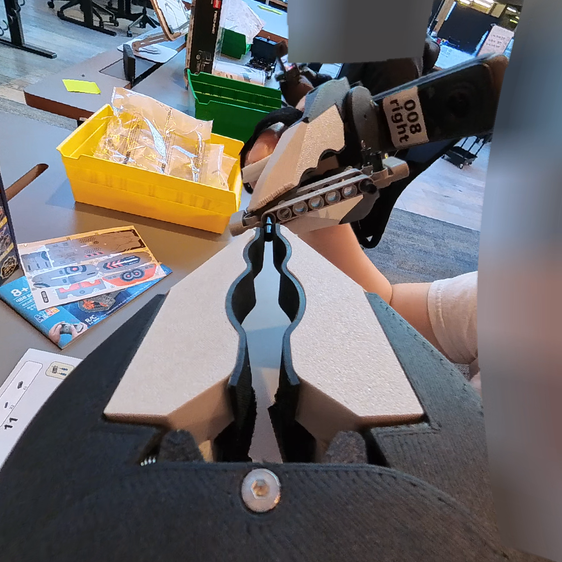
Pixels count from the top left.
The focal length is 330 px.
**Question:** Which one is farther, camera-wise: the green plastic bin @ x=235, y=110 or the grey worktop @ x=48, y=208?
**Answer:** The green plastic bin.

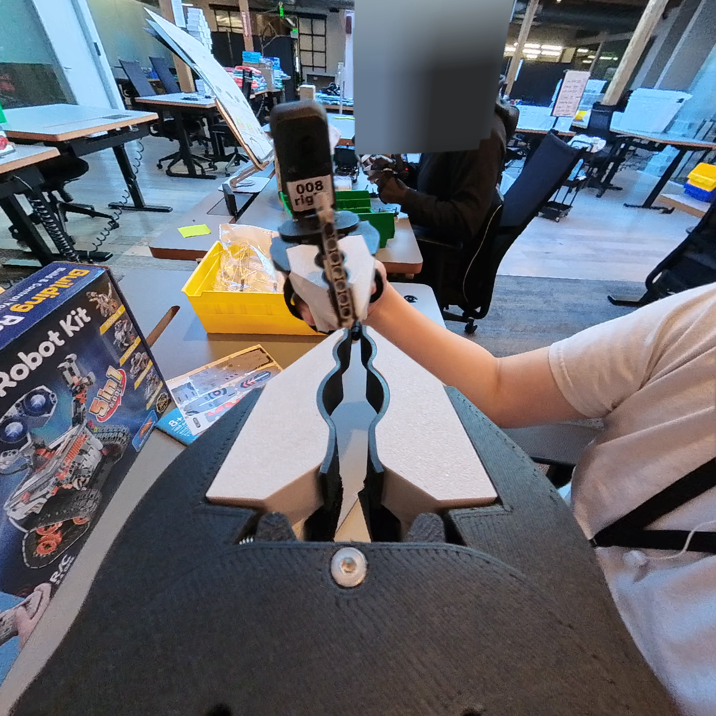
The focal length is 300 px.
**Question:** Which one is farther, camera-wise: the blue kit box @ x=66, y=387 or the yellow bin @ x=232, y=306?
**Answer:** The yellow bin.

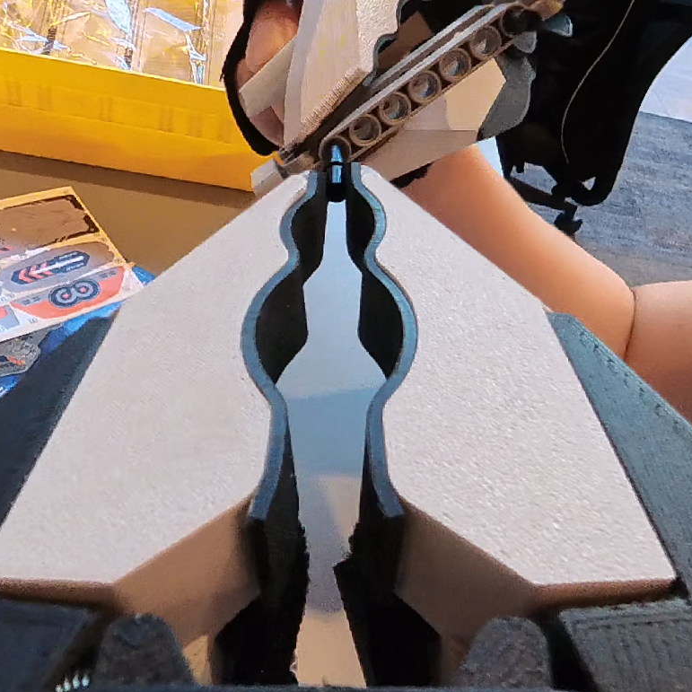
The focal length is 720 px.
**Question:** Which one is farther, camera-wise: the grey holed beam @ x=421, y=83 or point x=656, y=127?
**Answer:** Point x=656, y=127.

